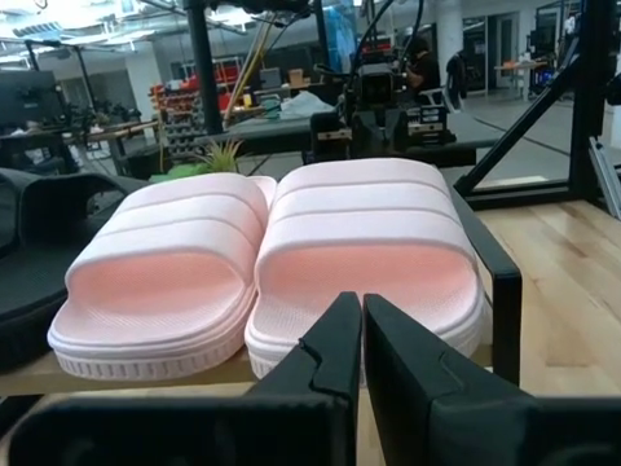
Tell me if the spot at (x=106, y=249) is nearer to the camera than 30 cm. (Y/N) Y.
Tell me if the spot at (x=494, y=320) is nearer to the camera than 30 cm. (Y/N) Y.
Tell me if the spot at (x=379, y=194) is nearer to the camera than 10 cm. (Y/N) N.
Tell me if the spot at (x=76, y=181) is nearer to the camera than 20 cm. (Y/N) N.
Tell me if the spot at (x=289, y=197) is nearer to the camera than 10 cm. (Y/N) N.
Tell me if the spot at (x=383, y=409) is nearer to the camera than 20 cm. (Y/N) Y.
